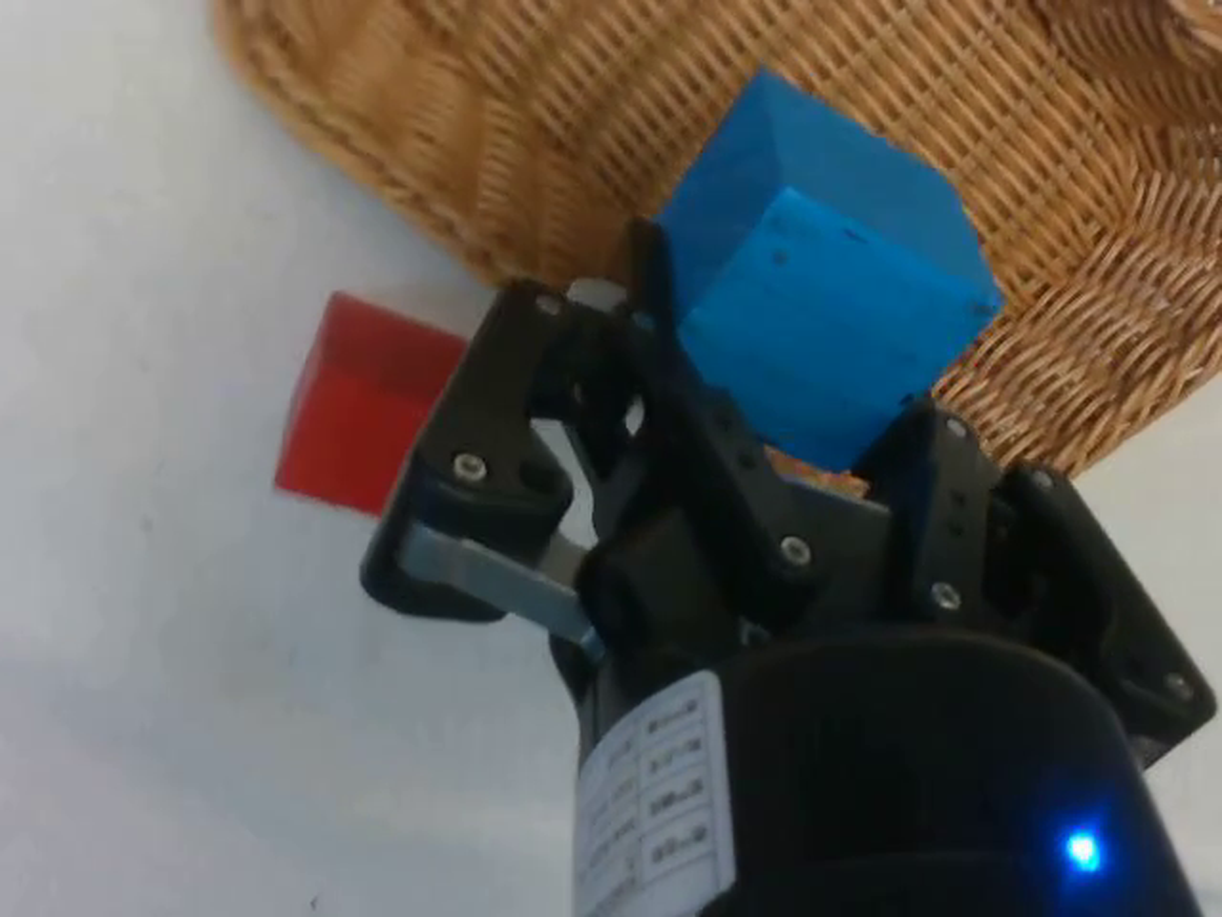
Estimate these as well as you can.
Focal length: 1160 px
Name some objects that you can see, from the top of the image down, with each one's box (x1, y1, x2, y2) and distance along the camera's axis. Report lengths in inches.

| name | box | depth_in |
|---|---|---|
| wicker basket | [214, 0, 1222, 472] | 14.4 |
| red block | [275, 294, 466, 514] | 14.2 |

